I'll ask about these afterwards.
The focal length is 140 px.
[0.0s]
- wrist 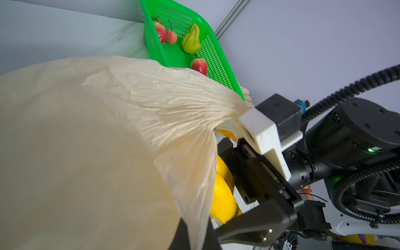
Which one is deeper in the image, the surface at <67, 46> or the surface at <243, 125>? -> surface at <67, 46>
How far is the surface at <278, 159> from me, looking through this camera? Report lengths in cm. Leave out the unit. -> 13.8
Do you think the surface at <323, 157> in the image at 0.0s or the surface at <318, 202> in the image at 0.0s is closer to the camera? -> surface at <323, 157> in the image at 0.0s
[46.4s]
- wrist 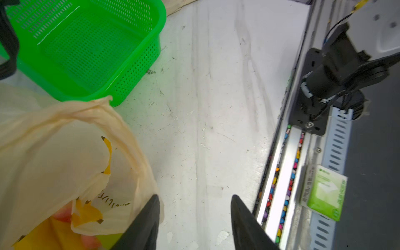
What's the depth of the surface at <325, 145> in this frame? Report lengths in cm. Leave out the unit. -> 29.1
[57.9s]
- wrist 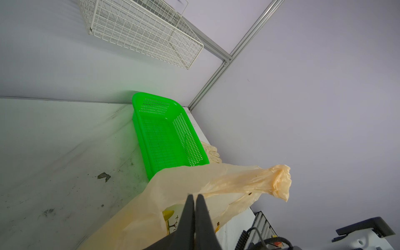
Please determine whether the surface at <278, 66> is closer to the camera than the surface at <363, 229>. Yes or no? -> no
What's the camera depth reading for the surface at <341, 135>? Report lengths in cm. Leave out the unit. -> 57.5
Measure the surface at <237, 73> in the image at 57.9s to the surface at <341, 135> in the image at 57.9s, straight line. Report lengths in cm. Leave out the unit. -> 53.3
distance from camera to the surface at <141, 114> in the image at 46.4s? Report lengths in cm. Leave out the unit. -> 33.0
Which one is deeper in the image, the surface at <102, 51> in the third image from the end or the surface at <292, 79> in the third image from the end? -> surface at <292, 79> in the third image from the end
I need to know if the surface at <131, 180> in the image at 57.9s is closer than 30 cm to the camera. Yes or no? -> no
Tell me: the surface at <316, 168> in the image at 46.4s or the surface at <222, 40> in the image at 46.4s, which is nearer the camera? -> surface at <316, 168> in the image at 46.4s
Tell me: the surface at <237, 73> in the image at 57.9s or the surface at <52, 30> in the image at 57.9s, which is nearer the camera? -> surface at <52, 30> in the image at 57.9s
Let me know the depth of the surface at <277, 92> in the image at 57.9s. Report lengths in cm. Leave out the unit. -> 70.1
